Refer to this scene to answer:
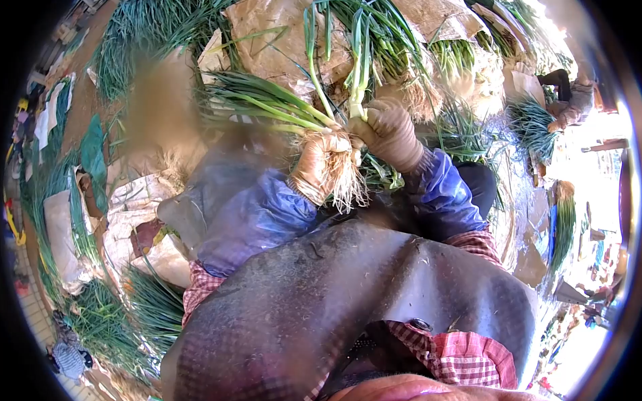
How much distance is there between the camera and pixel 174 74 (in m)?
0.550

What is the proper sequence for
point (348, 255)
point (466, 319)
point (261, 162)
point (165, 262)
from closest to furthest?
point (466, 319), point (348, 255), point (261, 162), point (165, 262)

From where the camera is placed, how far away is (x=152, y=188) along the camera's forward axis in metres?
0.680

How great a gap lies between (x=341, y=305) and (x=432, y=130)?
2.546 feet

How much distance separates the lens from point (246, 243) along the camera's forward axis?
0.913 ft

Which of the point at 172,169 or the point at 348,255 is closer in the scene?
the point at 348,255

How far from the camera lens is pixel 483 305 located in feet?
0.428

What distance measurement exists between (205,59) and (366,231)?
0.808 metres

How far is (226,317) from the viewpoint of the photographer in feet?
0.538

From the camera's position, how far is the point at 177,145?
0.602m

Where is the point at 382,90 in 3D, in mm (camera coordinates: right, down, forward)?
(180, -323, 529)

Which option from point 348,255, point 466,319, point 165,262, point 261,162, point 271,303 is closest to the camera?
point 466,319

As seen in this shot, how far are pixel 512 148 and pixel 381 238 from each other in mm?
1259

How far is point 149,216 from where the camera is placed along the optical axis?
67.6 centimetres

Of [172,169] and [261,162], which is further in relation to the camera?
[172,169]

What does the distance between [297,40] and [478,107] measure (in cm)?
90.4

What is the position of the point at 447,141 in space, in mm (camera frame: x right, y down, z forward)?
(480, -224, 657)

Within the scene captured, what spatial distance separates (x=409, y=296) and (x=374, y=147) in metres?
0.217

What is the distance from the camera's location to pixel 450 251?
197 mm

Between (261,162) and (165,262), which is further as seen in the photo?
(165,262)

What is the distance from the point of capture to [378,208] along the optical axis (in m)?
0.456

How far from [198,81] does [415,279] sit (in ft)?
2.830

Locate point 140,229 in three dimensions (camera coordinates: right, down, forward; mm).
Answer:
(-831, 134, 677)
